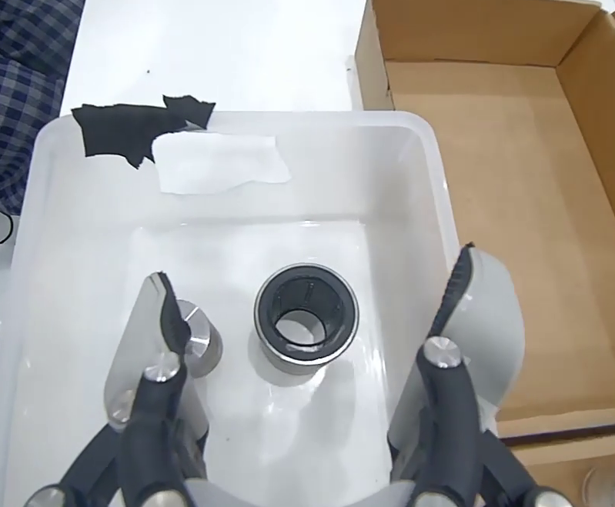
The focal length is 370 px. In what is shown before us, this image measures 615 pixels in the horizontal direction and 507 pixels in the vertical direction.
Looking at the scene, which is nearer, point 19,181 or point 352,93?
point 352,93

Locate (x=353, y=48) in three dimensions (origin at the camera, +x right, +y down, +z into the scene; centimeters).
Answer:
(4.2, -19.4, 34.9)

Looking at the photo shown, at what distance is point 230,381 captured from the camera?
0.758 feet

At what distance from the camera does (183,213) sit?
25.8cm

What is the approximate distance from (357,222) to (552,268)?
15.5 cm

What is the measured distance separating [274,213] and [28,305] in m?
0.156

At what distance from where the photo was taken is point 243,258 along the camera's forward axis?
26.2 centimetres

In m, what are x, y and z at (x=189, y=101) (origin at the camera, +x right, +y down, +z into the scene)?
(-0.057, -0.072, 0.178)

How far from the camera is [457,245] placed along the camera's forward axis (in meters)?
0.169

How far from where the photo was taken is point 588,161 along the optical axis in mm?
311

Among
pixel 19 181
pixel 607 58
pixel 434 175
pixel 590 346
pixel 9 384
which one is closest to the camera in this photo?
pixel 9 384

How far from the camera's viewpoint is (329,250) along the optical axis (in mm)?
267

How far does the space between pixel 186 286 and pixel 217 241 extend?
3.8cm

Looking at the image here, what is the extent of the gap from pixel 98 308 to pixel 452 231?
0.216 m

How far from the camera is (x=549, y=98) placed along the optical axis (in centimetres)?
33.6

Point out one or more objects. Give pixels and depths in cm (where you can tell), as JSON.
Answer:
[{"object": "black ring", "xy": [306, 325]}, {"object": "small metal plug", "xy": [201, 341], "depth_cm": 18.8}, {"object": "clear bin", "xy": [66, 198]}]

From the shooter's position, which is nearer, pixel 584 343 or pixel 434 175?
pixel 434 175

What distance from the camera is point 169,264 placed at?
0.843 feet
